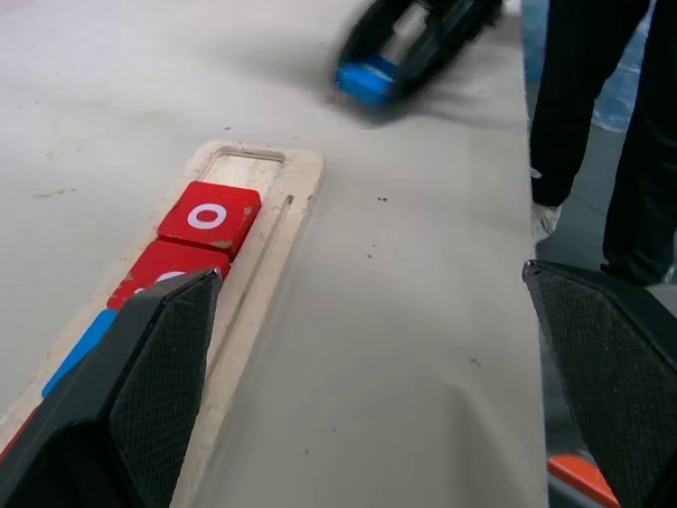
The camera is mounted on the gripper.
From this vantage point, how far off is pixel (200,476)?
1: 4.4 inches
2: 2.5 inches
1: 4.4 inches
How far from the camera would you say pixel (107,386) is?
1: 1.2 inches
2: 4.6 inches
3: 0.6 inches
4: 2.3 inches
4: 2.3 inches
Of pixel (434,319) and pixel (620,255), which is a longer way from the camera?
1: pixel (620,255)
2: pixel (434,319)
1: pixel (620,255)
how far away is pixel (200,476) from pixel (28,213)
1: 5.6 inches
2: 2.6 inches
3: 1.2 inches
1: 5.6 inches
